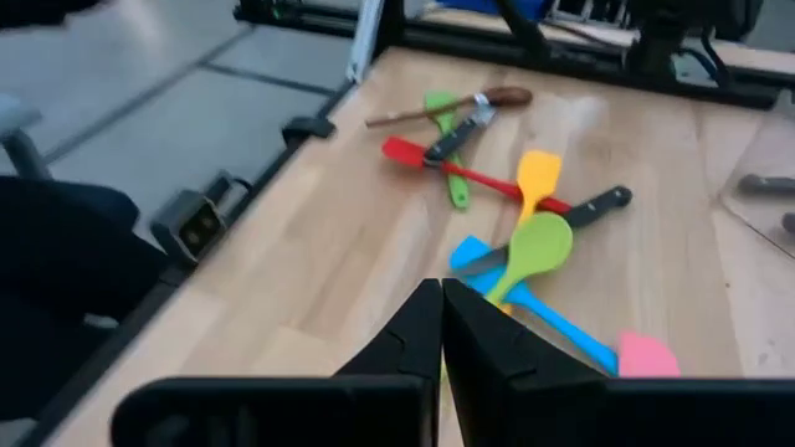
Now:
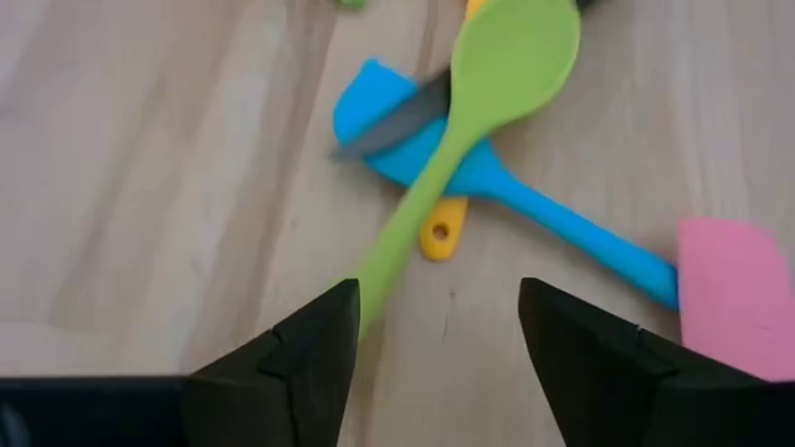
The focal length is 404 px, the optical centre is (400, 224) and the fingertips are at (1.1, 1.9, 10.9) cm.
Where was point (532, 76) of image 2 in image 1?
[548, 254]
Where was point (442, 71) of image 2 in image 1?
[504, 245]
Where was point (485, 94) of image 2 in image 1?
[526, 260]
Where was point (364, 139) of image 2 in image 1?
[465, 270]
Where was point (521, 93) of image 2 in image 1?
[542, 261]
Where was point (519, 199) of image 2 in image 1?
[540, 308]
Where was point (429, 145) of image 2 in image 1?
[496, 277]
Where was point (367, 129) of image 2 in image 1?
[466, 265]
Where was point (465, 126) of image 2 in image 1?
[515, 272]
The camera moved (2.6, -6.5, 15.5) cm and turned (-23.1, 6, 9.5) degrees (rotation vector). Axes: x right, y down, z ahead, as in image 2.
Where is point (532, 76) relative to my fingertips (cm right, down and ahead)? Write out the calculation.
Match in image 1: (548, 254)
Lens distortion: small
Without the rotation = (548, 254) rotated by (23.1, -6, -9.5) degrees = (498, 66)
Disparity in x = 498 - 532 = -34 px
Pixels from centre = 498 - 400 = 98 px
Depth = (focal length * move right - pixels from centre * move ahead) / disparity = (404 * 2.6 - 98 * 15.5) / (-34) = (1050.4 - 1519) / (-34) = -468.6 / (-34) = 13.8 cm
Right of the camera = (x - centre x) * depth / focal length = (532 - 400) * 13.8 / 404 = 4.5 cm
Down from the camera = (y - centre y) * depth / focal length = (76 - 224) * 13.8 / 404 = -5.1 cm
Offset = (right, down, depth) - fingertips = (4.5, -5.1, 13.8) - (1.1, 1.9, 10.9) = (3.4, -7.0, 2.9) cm
Would closing now pinch that exact spot? no
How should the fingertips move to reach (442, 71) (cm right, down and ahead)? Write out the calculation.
Match in image 1: (504, 245)
Lens distortion: small, but there's too little parallax to triangulate reliably
Estimated depth: about 15.3 cm
Right of the camera = (x - centre x) * depth / focal length = (442 - 400) * 15.3 / 404 = 1.6 cm
Down from the camera = (y - centre y) * depth / focal length = (71 - 224) * 15.3 / 404 = -5.8 cm
Offset = (right, down, depth) - fingertips = (1.6, -5.8, 15.3) - (1.1, 1.9, 10.9) = (0.5, -7.7, 4.4) cm
Would closing now pinch that exact spot? no
